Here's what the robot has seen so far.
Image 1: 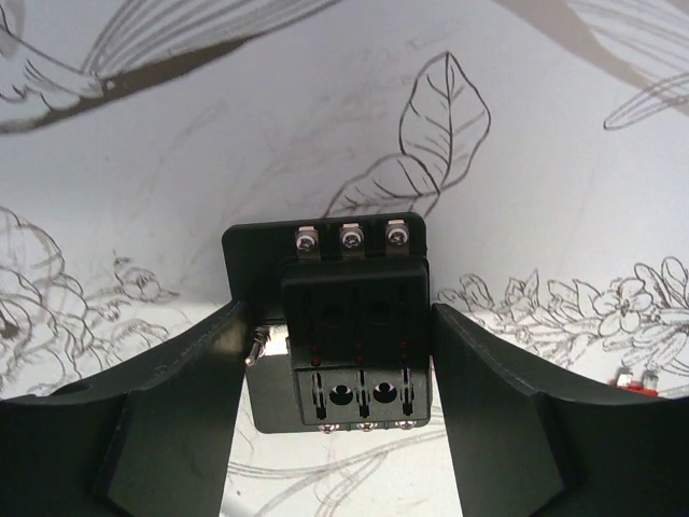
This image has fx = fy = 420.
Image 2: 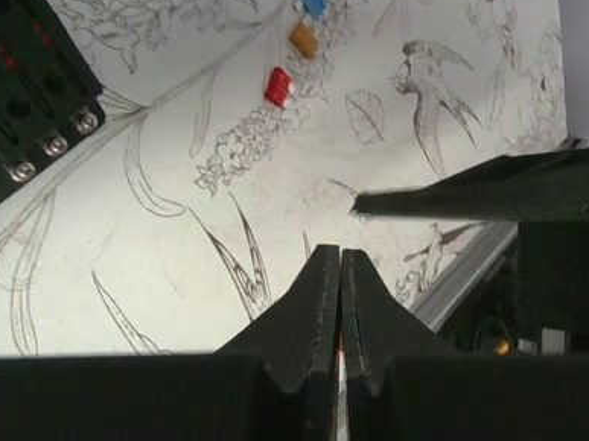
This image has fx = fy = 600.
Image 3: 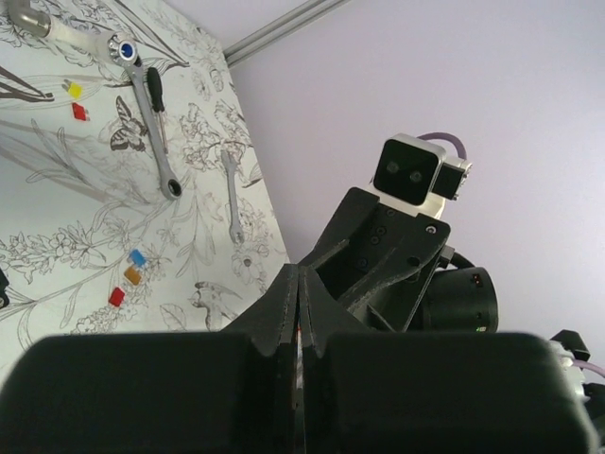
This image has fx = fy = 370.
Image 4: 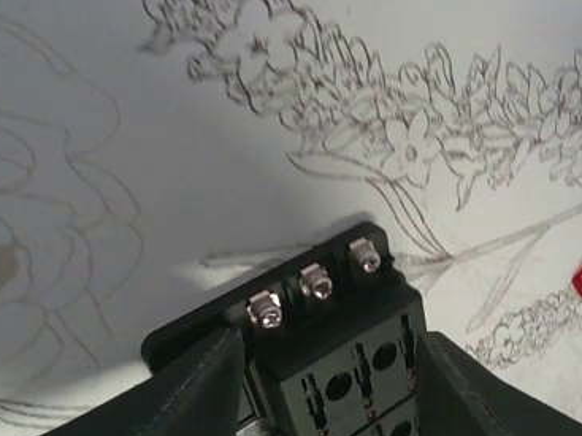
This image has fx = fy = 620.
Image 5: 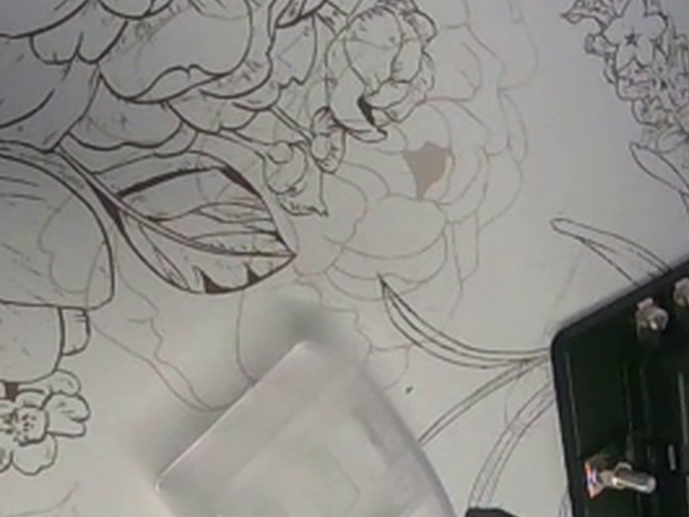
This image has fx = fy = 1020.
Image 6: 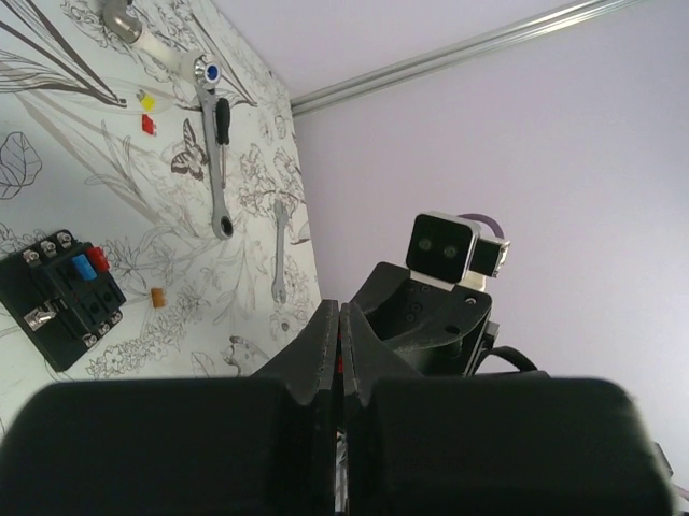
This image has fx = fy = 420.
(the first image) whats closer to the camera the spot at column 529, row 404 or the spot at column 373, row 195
the spot at column 529, row 404
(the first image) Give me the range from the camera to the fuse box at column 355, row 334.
roughly 141 millimeters
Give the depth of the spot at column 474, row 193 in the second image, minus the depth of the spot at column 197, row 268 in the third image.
-367 millimeters
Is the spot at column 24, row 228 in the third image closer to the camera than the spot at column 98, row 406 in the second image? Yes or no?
no
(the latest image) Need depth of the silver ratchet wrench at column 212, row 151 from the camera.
roughly 548 millimeters
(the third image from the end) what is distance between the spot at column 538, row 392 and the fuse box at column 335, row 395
roughly 129 millimeters
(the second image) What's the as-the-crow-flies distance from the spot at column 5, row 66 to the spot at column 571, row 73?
roughly 639 millimeters
